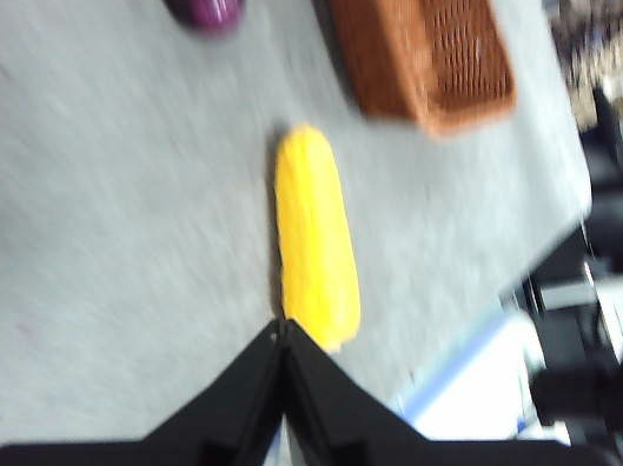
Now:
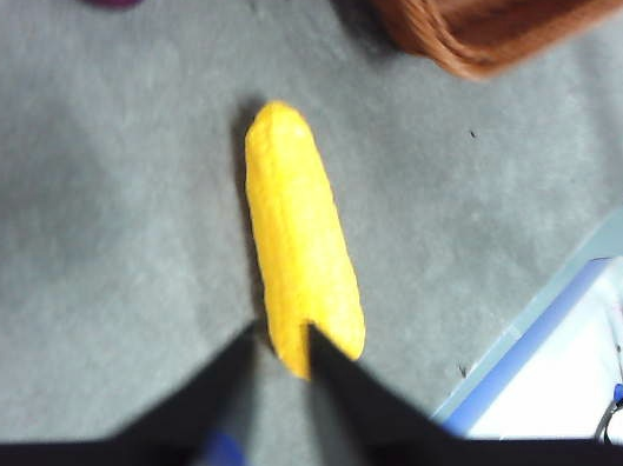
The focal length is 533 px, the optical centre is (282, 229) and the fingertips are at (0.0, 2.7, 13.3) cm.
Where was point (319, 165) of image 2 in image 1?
[337, 180]
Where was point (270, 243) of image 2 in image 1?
[296, 230]
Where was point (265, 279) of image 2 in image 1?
[285, 260]
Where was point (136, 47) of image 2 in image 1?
[211, 70]
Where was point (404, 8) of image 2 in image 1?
[395, 73]
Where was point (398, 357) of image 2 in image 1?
[368, 354]
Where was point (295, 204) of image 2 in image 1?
[319, 204]
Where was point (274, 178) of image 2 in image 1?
[305, 183]
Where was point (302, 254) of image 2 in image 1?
[321, 241]
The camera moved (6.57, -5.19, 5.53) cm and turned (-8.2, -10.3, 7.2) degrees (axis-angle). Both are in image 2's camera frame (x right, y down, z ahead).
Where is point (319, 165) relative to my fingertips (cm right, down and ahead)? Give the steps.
Match in image 1: (337, 180)
Lens distortion: small
With the camera's turn undone = (337, 180) rotated by (8.2, 10.3, -7.2) degrees = (427, 85)
Disparity in x = 427 − 319 = 108 px
Pixels from centre = 427 − 282 = 145 px
Depth = (focal length × move right − pixels from centre × move ahead) ÷ disparity = (533 × 6.57 − 145 × 5.53) ÷ 108 = (3501.81 − 801.85) ÷ 108 = 2699.96 ÷ 108 = 25.0 cm
Right of the camera = (x − centre x) × depth ÷ focal length = (319 − 282) × 25.0 ÷ 533 = 1.7 cm
Down from the camera = (y − centre y) × depth ÷ focal length = (165 − 229) × 25.0 ÷ 533 = -3.0 cm
From the fingertips = (right, down, depth) − fingertips = (1.7, -3.0, 25.0) − (0.0, 2.7, 13.3) = (1.7, -5.7, 11.7) cm
Would the fingertips close on that exact spot? no
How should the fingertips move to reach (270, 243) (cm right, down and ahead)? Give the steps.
Match in image 1: (296, 230)
Lens distortion: small
With the camera's turn undone = (296, 230) rotated by (8.2, 10.3, -7.2) degrees = (389, 144)
Disparity in x = 389 − 270 = 119 px
Pixels from centre = 389 − 282 = 107 px
Depth = (focal length × move right − pixels from centre × move ahead) ÷ disparity = (533 × 6.57 − 107 × 5.53) ÷ 119 = (3501.81 − 591.71) ÷ 119 = 2910.1 ÷ 119 = 24.5 cm
Right of the camera = (x − centre x) × depth ÷ focal length = (270 − 282) × 24.5 ÷ 533 = -0.6 cm
Down from the camera = (y − centre y) × depth ÷ focal length = (243 − 229) × 24.5 ÷ 533 = 0.6 cm
From the fingertips = (right, down, depth) − fingertips = (-0.6, 0.6, 24.5) − (0.0, 2.7, 13.3) = (-0.6, -2.1, 11.2) cm
Would the fingertips close on that exact spot? no
